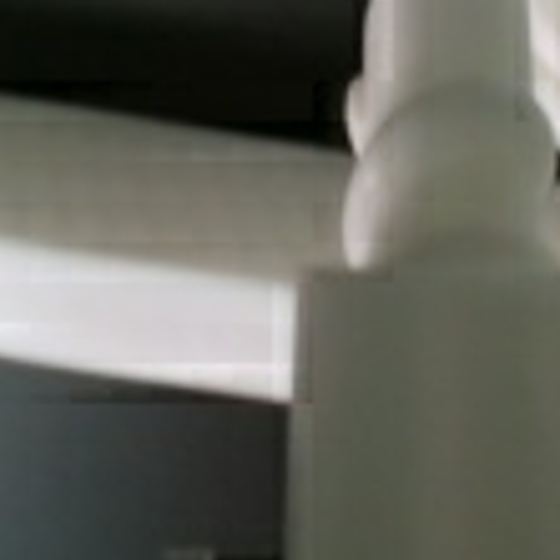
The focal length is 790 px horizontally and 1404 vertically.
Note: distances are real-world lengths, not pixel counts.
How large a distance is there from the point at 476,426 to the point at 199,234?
0.122 m

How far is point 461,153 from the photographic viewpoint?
0.078 metres

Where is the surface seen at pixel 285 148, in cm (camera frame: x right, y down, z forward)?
(0.1, -1.8, 19.7)

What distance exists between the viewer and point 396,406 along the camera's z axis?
0.069 metres

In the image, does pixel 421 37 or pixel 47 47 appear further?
pixel 47 47

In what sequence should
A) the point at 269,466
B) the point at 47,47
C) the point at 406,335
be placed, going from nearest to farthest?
the point at 406,335 < the point at 47,47 < the point at 269,466

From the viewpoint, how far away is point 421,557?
67 mm

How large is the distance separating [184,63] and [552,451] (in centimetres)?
14.0

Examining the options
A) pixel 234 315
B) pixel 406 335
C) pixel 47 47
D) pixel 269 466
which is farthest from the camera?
pixel 269 466

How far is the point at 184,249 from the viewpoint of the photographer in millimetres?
182

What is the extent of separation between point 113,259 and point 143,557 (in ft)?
0.348

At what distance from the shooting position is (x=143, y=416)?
0.808 ft

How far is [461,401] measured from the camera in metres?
0.068

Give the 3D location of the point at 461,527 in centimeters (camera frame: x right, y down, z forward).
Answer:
(1.5, 1.2, 6.7)

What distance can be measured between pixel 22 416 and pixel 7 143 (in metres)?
0.071

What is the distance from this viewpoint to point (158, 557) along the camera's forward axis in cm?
27.1

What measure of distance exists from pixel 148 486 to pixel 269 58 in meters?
0.103

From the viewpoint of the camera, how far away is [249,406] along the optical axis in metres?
0.238

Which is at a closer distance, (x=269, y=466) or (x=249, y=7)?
(x=249, y=7)

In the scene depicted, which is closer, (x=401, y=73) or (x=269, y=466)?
(x=401, y=73)

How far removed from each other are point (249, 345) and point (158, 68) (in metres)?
0.045

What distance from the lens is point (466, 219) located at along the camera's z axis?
77 millimetres

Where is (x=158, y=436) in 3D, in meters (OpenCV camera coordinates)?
(-0.035, 0.026, 0.249)
